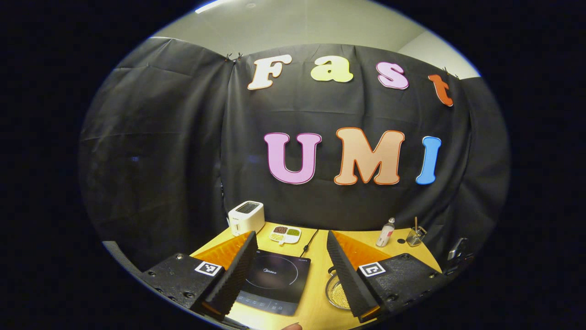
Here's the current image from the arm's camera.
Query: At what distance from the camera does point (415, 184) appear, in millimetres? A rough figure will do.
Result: 573
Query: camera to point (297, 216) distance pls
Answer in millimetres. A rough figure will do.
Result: 788
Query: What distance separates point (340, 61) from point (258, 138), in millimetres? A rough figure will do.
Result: 670
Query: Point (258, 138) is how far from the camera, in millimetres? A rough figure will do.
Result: 751
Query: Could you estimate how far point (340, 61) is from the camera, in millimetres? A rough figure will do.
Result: 554
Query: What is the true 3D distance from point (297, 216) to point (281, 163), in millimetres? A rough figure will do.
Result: 352
